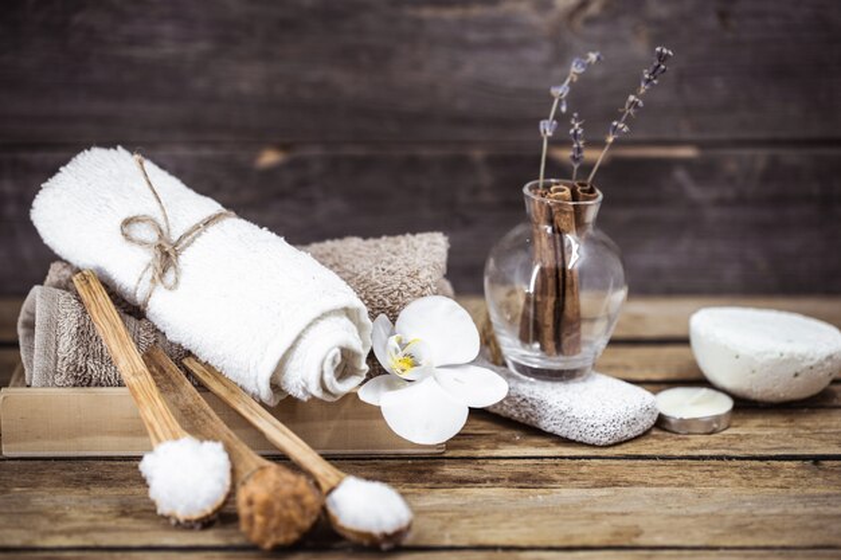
the depth at the spot at 49,302?
0.690 m

Looking at this photo, what's the depth of the white towel at 218,280?
0.670 m

Which sits in front relative to the camera, the bulbous glass vase at 555,284 or the spot at 504,15?
the bulbous glass vase at 555,284

